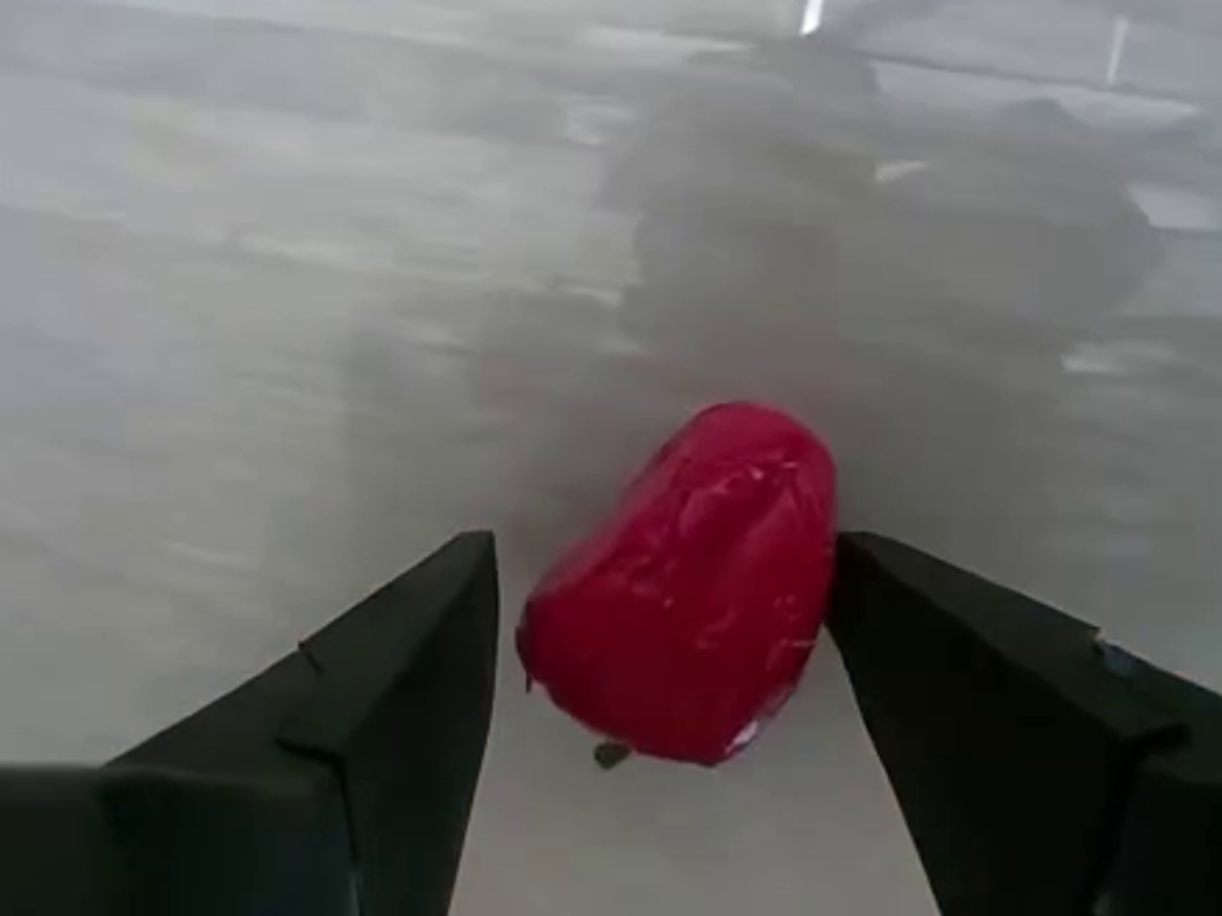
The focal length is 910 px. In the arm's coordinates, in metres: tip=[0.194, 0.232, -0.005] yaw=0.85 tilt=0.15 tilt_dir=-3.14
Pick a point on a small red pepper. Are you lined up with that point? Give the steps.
Small red pepper: at (688, 583)
Where the gripper would land: (661, 581)
Error right in the image ≈ 0.003 m
Error up in the image ≈ 0.008 m
Image right, in the arm's axes = (cos(yaw), sin(yaw)) = (cos(0.85), sin(0.85)) = (0.660, 0.751)
Image up, in the arm's axes = (-sin(yaw), cos(yaw)) = (-0.751, 0.660)
Move = error right * image right + error up * image up = 0.003 * (0.660, 0.751) + 0.008 * (-0.751, 0.660) = (-0.004, 0.008) m
Goal = tip + move = (0.194, 0.232) + (-0.004, 0.008) = (0.190, 0.240) m
Length of the move = sqrt((-0.004)^2 + 0.008^2) = 0.009 m
Lined up (within 0.02 m)? 0.009 < 0.02, so yes
